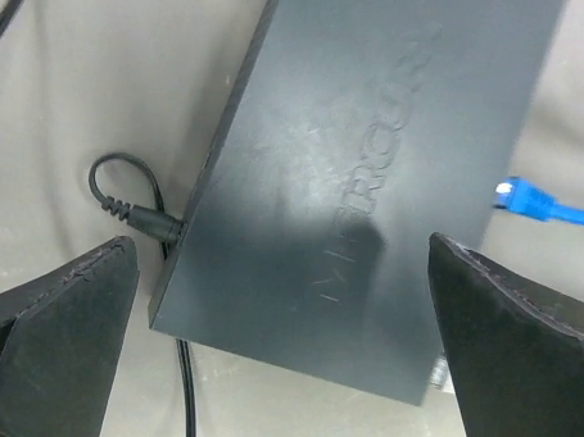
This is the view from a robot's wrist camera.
Operator: In order to align with the dark grey box near (375, 115), should the arm translate left or right?
Robot: Right.
Operator: Project the fingertip-to-dark grey box near (375, 115) vector onto the approach axis: how long is it?
Robot: Roughly 1.7 inches.
